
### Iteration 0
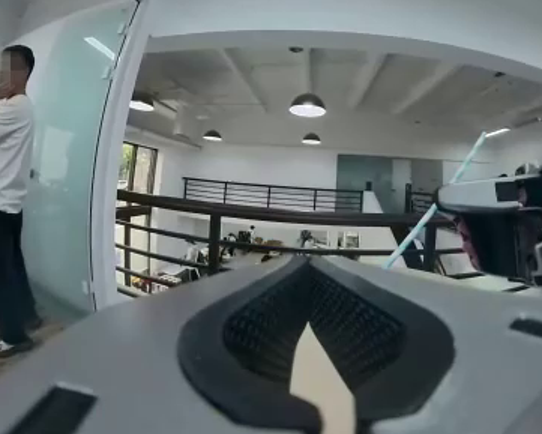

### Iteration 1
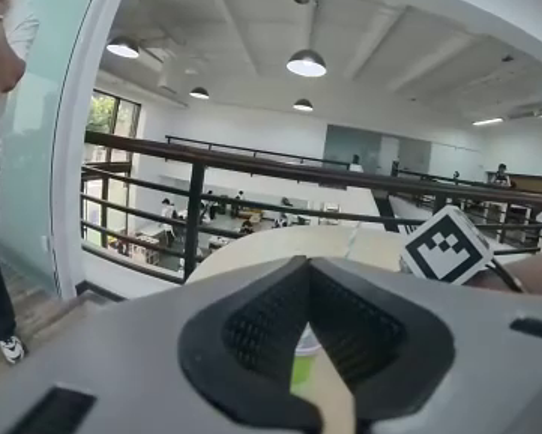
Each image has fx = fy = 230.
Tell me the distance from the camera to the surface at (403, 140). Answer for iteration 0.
19.3 ft

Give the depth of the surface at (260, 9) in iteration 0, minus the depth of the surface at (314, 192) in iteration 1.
-17.6 ft

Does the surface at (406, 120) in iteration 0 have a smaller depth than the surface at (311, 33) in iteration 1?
no

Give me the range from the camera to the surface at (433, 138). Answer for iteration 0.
18.6 ft

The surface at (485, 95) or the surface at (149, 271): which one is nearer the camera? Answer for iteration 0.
the surface at (485, 95)

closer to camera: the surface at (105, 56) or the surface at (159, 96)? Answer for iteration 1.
the surface at (105, 56)

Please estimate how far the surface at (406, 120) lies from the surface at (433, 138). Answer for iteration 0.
3.6 ft

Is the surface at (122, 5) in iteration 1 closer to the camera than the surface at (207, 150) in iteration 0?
yes

